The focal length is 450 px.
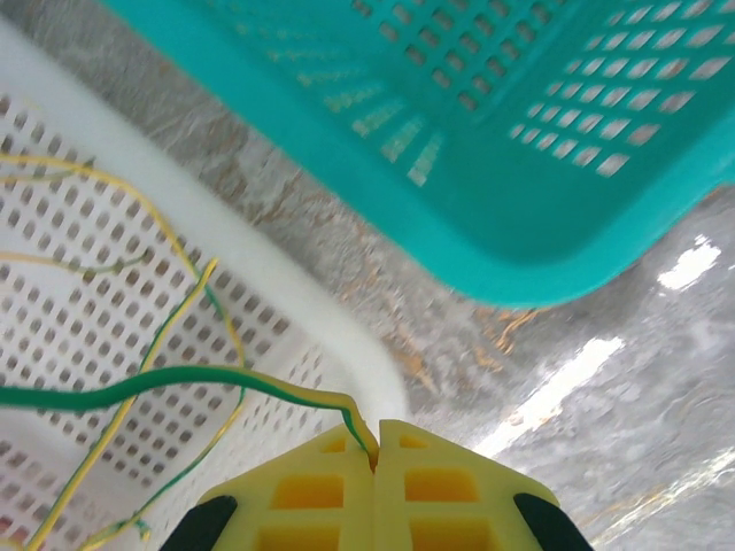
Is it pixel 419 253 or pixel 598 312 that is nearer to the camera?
pixel 419 253

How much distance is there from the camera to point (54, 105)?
211mm

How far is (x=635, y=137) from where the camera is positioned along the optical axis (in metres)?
0.119

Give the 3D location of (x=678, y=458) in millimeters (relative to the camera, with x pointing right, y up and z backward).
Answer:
(169, -100, -243)

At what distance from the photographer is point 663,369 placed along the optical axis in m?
0.229

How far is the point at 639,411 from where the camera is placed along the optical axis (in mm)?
237

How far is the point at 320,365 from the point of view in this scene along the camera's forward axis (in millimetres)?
245

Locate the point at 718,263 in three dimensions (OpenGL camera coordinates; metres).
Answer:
(0.167, 0.006, -0.212)

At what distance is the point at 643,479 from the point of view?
0.817 feet

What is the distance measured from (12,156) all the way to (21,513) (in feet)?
0.623

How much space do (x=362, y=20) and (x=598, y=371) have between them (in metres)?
0.207

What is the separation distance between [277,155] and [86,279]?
12.5 cm

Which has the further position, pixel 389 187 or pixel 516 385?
pixel 516 385

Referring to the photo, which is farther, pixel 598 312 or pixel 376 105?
pixel 598 312

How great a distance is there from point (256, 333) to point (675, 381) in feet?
0.724

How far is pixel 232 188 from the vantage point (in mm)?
222

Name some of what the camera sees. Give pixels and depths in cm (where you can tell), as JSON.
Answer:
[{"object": "teal basket", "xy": [459, 207], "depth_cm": 12.7}, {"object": "green-and-yellow cable", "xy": [218, 372]}, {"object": "white basket", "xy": [267, 278], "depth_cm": 22.7}]

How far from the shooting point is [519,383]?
23.9 cm
